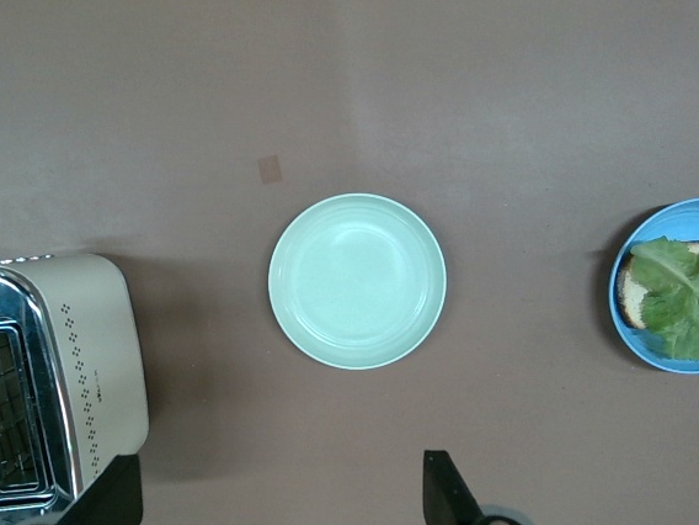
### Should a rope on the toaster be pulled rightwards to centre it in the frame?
yes

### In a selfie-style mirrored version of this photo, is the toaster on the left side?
no

